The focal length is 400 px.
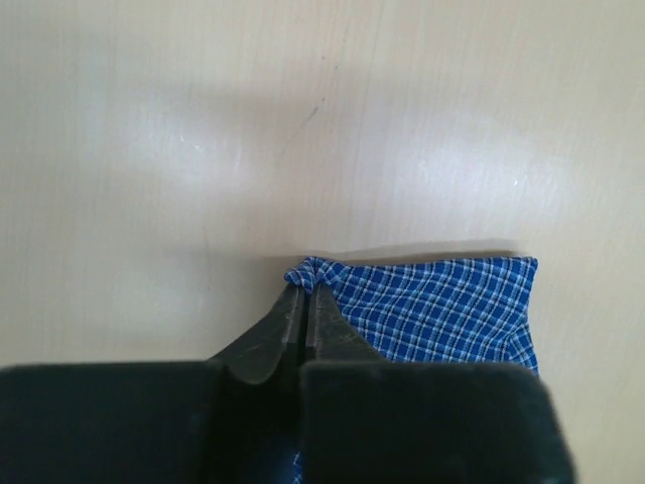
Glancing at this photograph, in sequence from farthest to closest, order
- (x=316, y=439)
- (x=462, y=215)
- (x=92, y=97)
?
(x=462, y=215) → (x=92, y=97) → (x=316, y=439)

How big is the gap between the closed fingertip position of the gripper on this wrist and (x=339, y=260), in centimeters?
1.7

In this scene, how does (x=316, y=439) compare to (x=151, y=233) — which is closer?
(x=316, y=439)

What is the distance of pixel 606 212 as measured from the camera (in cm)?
16.4

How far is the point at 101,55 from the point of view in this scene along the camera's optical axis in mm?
128

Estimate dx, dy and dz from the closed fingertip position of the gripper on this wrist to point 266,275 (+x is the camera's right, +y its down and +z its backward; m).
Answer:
(-0.017, -0.005, -0.003)

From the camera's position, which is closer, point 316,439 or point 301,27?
point 316,439

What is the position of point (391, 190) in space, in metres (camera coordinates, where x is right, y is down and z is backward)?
(0.025, -0.022, -0.150)

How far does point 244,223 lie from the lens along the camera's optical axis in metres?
0.147

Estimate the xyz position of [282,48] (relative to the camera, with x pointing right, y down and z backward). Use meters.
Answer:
(-0.015, -0.068, -0.134)

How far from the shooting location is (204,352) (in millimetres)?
157

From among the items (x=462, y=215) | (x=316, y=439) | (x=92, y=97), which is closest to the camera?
(x=316, y=439)

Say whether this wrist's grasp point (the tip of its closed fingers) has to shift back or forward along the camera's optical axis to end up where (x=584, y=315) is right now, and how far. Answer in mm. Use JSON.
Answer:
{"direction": "forward", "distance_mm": 26}

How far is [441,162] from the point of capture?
15.0 centimetres

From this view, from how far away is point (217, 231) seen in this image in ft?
0.480

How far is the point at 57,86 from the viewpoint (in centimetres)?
12.8

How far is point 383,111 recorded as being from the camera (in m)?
0.143

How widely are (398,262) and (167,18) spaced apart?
118 millimetres

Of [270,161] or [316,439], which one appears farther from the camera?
[270,161]

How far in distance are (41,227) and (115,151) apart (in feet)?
0.126

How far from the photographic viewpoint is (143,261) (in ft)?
0.478

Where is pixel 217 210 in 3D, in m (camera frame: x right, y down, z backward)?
(-0.040, -0.014, -0.144)

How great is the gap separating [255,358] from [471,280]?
0.107 m

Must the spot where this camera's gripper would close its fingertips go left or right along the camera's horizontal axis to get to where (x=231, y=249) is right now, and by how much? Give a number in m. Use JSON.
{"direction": "left", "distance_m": 0.030}

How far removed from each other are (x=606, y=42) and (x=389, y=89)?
0.280ft

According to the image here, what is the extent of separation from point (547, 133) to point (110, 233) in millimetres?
170

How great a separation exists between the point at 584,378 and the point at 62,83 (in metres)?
0.244
